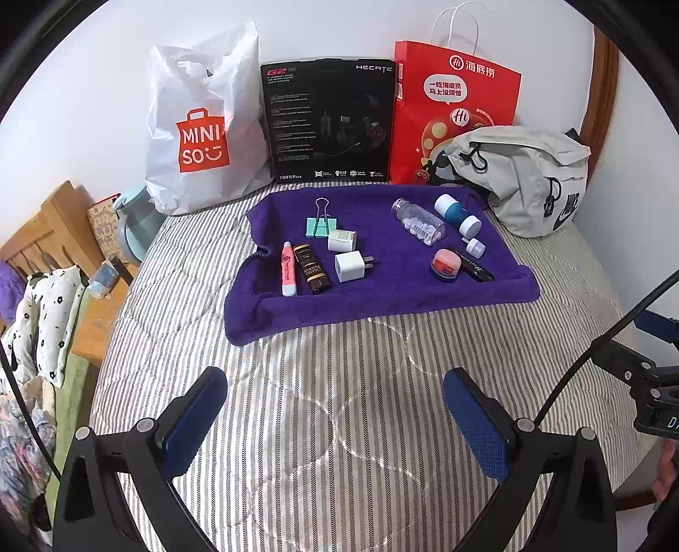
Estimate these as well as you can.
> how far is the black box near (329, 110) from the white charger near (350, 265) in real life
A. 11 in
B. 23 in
A.
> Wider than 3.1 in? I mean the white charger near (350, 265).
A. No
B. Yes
A.
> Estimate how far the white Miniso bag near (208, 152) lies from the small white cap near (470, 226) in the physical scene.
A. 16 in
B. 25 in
A.
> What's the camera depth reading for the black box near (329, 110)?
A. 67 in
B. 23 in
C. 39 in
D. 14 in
D.
